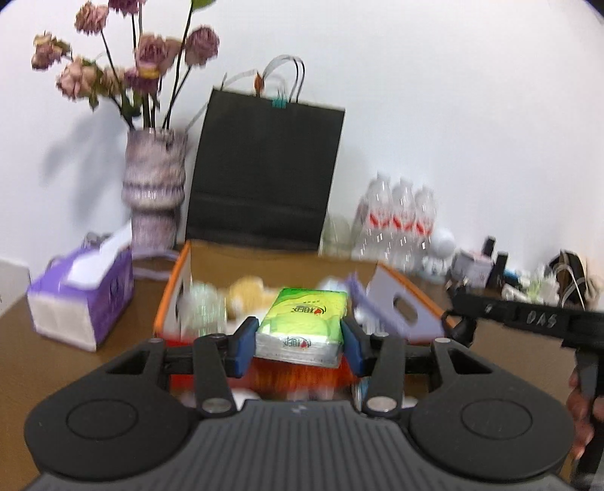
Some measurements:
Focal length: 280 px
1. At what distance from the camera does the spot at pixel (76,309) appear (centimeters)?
21.4 cm
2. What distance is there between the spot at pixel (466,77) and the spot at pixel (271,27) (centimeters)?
51.1 cm
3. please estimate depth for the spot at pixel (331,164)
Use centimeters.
48.2 cm
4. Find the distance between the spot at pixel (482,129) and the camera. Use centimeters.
60.5 cm
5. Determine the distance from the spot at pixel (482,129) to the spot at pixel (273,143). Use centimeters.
58.4 cm
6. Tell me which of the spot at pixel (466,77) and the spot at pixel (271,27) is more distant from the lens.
The spot at pixel (466,77)
